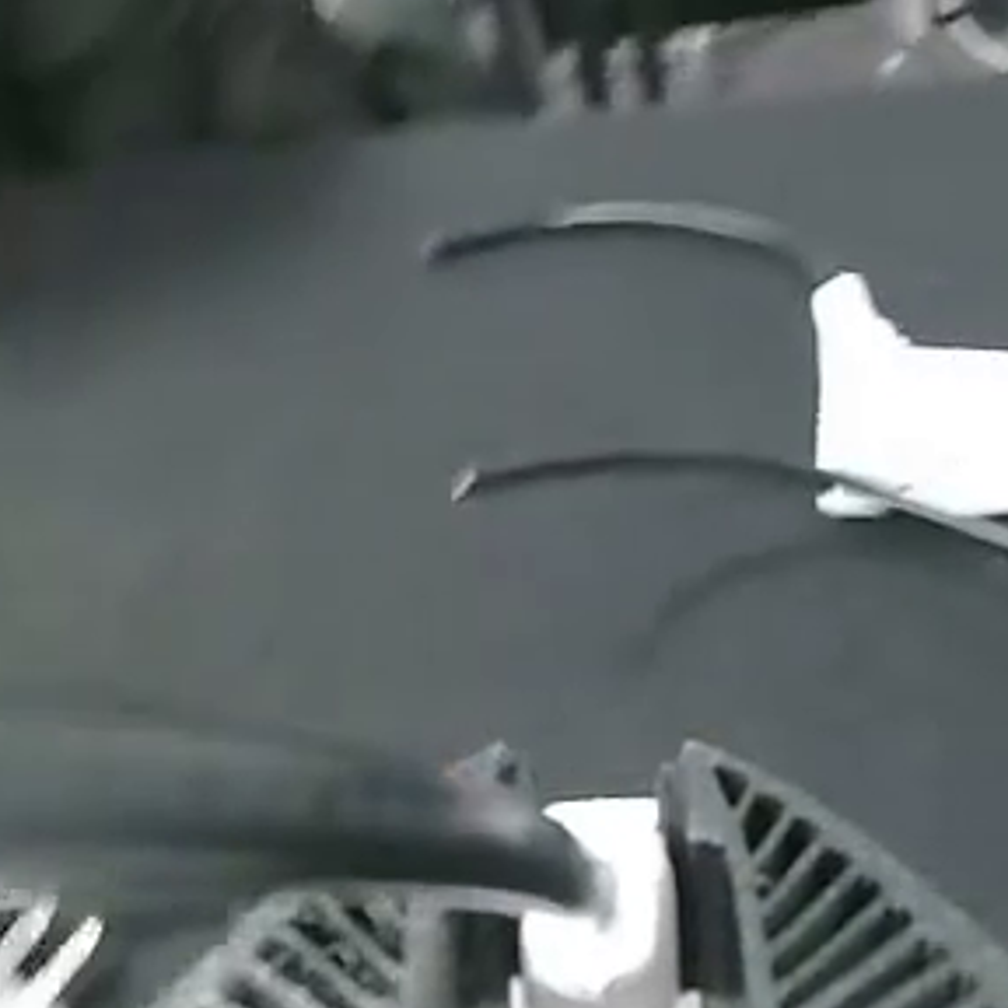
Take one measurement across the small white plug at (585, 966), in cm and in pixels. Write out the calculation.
Actual span ~ 1.2 cm
Edges: (521, 969), (675, 962)
Span in pixels = sqrt((675 - 521)**2 + (969 - 962)**2) = 154 px
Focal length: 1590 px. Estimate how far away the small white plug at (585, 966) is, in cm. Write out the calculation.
Depth = focal length * actual span / span in pixels = 1590 * 1.2 / 154 = 12.4 cm
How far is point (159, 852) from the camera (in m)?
0.060
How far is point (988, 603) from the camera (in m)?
0.313
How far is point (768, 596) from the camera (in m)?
0.323
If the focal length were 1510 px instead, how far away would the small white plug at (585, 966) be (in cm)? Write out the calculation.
Depth = focal length * actual span / span in pixels = 1510 * 1.2 / 154 = 11.8 cm
